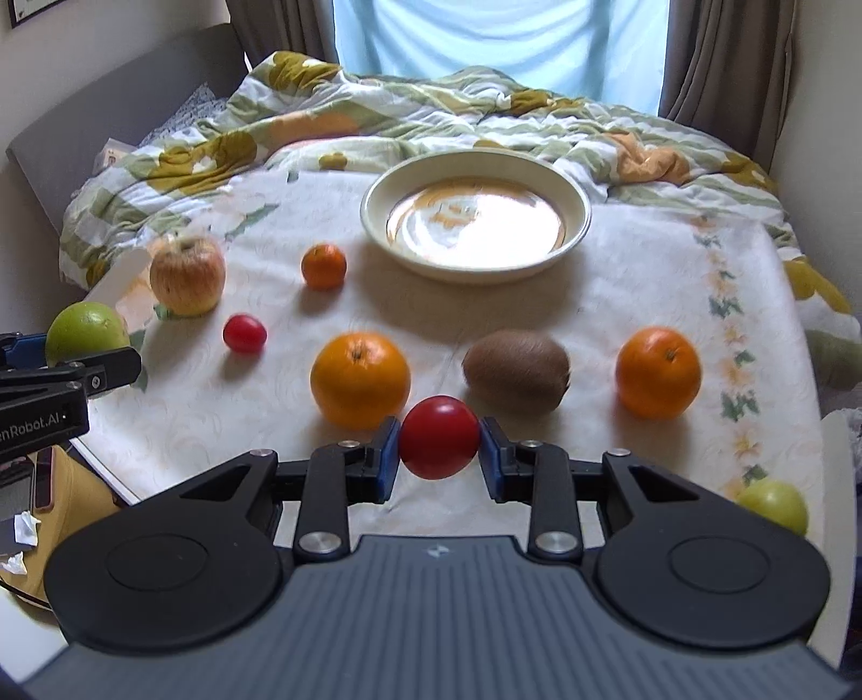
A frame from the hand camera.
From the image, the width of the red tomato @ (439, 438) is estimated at 1 in.
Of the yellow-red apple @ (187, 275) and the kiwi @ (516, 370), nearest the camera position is the kiwi.
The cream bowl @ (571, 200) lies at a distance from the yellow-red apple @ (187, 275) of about 13 in.
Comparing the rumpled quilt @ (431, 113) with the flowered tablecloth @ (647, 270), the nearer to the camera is the flowered tablecloth.
